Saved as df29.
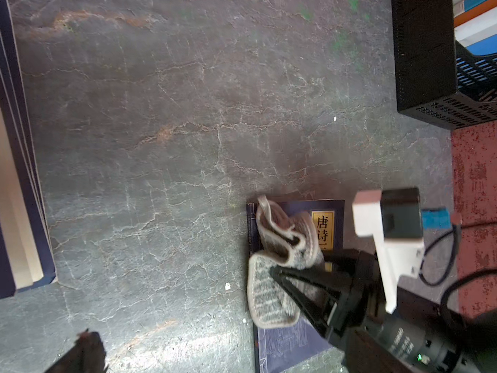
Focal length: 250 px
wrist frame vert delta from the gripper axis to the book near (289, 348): 190 millimetres down
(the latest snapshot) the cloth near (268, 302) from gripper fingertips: 198 millimetres
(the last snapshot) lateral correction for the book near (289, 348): Right
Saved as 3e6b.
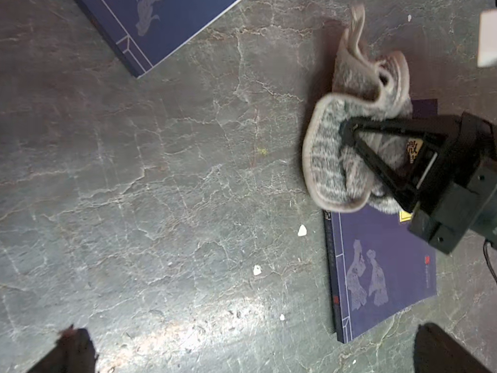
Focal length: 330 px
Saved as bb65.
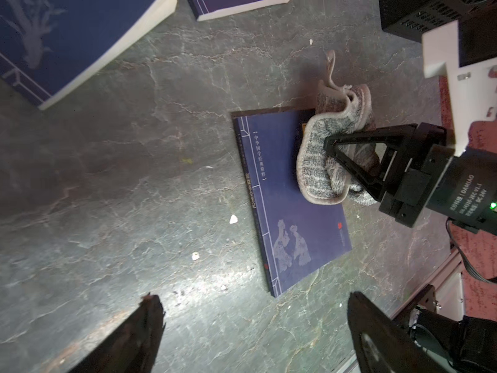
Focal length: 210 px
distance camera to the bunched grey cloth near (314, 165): 233 millimetres
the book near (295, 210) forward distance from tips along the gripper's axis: 147 millimetres
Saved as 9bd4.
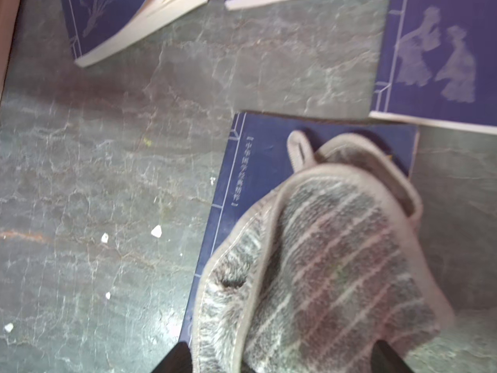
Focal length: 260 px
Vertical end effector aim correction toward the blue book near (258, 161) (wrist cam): Up
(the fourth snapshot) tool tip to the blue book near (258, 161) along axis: 124 millimetres
